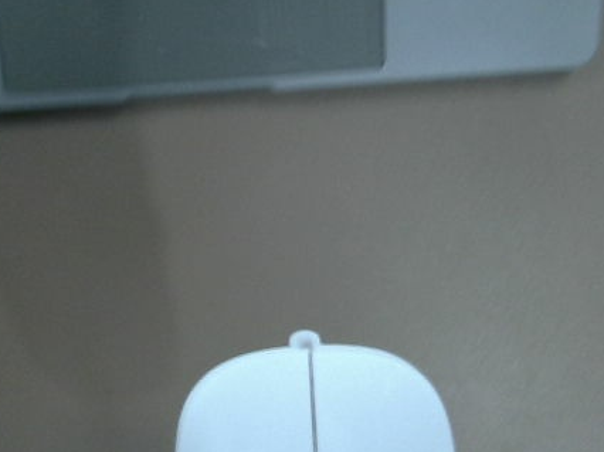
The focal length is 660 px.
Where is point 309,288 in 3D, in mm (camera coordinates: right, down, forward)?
(3, 25, 267)

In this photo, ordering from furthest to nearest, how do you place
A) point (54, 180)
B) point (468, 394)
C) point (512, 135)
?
point (468, 394), point (512, 135), point (54, 180)

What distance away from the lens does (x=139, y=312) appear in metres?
0.259

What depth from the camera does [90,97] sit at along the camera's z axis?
0.765 ft

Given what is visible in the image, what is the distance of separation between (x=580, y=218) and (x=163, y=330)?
0.178 metres

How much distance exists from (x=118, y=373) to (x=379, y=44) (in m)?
0.165

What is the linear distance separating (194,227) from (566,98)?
0.506 feet

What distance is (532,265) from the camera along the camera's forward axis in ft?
0.922

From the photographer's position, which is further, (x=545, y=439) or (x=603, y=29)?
(x=545, y=439)

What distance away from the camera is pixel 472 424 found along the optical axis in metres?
0.295

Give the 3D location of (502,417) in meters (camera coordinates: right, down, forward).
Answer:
(0.088, 0.085, 0.297)

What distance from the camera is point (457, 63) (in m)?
0.249

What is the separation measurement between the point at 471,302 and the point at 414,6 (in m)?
0.123

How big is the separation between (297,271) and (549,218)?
107 millimetres

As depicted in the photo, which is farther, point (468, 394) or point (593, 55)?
point (468, 394)

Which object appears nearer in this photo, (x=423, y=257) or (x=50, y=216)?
(x=50, y=216)

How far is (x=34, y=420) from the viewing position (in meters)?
0.265

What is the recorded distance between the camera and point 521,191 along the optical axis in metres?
0.271

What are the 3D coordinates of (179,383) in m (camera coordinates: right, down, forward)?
(-0.050, 0.065, 0.269)

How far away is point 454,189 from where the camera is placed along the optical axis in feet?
0.872

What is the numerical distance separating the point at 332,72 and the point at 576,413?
18.8cm

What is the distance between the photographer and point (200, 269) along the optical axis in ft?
0.855

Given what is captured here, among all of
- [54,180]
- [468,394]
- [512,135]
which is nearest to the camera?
[54,180]
